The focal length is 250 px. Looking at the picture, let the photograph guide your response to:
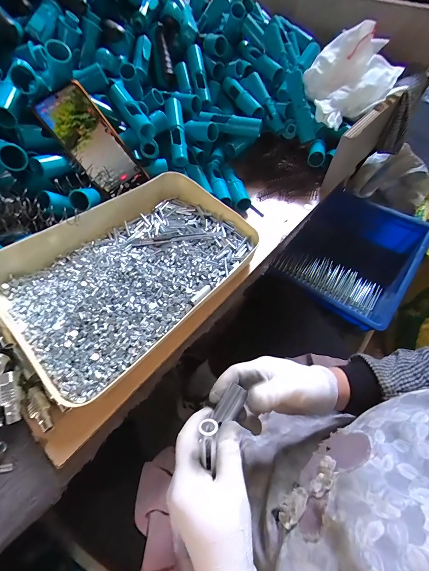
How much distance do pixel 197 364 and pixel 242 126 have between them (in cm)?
59.3

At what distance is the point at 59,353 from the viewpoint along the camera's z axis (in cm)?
27.6

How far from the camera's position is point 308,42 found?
1.799 ft

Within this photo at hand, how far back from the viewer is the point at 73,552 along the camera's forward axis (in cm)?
41.1

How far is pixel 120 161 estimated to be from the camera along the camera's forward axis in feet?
1.291

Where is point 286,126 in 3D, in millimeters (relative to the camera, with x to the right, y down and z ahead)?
(140, -310, 494)

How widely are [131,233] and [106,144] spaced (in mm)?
134

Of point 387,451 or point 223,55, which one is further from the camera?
point 223,55

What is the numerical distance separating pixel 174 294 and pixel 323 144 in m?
0.427

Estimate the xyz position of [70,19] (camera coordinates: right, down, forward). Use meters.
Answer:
(-0.232, -0.428, 0.407)

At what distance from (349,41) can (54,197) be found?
572mm

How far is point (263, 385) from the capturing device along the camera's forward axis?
285mm

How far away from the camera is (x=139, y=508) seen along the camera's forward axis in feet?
1.216

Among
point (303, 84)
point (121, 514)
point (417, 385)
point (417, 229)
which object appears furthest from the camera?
point (417, 229)

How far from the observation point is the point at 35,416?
27.4 centimetres

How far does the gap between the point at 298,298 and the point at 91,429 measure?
573 mm

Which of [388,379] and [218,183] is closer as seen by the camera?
[388,379]

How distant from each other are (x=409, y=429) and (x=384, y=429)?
0.018m

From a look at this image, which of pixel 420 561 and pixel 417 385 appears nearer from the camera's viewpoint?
pixel 420 561

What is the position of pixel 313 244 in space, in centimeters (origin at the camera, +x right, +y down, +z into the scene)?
(34.5, -14.4, 88.4)

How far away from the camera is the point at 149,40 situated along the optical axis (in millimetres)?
505

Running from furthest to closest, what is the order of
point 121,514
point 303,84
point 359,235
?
1. point 359,235
2. point 303,84
3. point 121,514

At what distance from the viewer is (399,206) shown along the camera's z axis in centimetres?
81.5
